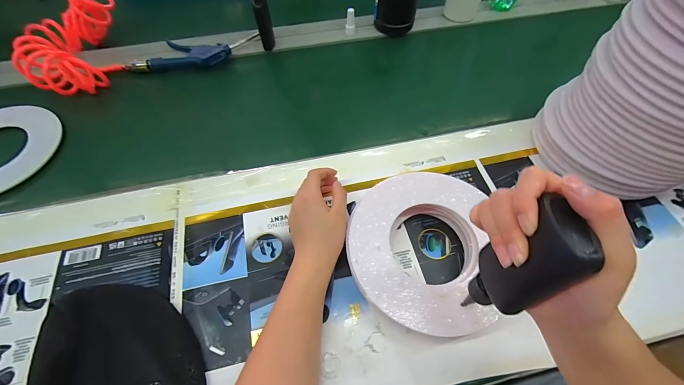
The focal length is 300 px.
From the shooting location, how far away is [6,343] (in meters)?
0.337

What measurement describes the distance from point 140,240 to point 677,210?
0.744 m

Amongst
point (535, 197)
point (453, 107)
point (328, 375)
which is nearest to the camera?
point (535, 197)

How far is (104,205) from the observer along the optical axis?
428mm

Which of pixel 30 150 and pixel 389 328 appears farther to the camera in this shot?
pixel 30 150

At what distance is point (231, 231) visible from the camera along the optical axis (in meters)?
0.410

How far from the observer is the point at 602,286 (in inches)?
6.92

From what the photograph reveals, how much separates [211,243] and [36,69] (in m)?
0.481

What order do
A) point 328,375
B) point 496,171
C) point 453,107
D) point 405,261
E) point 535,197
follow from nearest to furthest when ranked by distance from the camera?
point 535,197, point 328,375, point 405,261, point 496,171, point 453,107

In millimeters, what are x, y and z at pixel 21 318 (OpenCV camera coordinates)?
(-381, 149, 354)

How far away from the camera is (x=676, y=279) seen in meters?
0.385

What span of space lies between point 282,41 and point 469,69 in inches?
16.75

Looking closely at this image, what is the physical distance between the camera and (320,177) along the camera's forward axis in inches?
15.20

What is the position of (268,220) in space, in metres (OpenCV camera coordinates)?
(-0.104, 0.039, 0.419)

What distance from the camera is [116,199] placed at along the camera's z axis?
43.2 cm

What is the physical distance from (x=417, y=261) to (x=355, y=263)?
9.7 cm

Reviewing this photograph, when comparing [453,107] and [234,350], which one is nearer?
[234,350]

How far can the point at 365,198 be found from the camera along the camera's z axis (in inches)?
15.16

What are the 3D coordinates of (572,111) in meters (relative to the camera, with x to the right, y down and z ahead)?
(0.313, -0.110, 0.405)

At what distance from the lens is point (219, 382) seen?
12.63 inches

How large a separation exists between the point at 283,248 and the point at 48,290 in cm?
29.2

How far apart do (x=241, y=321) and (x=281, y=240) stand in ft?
0.354

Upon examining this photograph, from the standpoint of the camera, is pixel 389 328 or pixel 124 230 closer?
pixel 389 328
